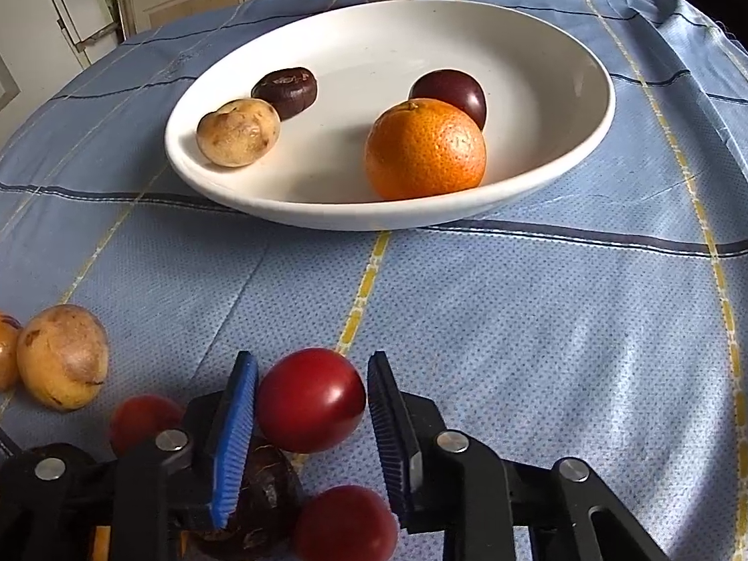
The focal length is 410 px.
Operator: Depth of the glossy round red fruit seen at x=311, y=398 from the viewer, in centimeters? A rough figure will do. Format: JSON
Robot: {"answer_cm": 11}
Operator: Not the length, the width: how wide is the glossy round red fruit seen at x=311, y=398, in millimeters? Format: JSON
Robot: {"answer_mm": 33}
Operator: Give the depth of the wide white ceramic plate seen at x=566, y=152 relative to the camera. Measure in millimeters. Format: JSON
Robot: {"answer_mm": 140}
